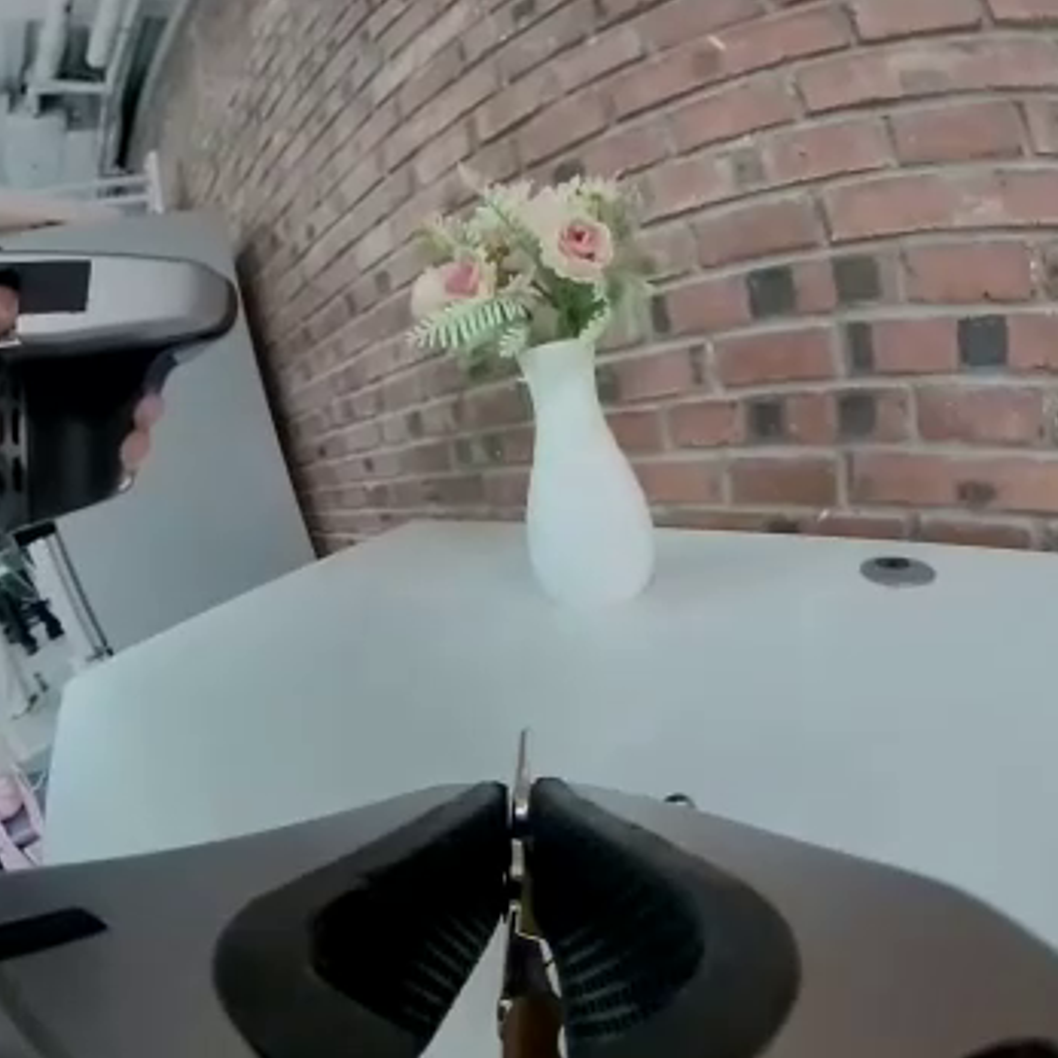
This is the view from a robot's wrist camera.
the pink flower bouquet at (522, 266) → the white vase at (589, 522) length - 185 millimetres
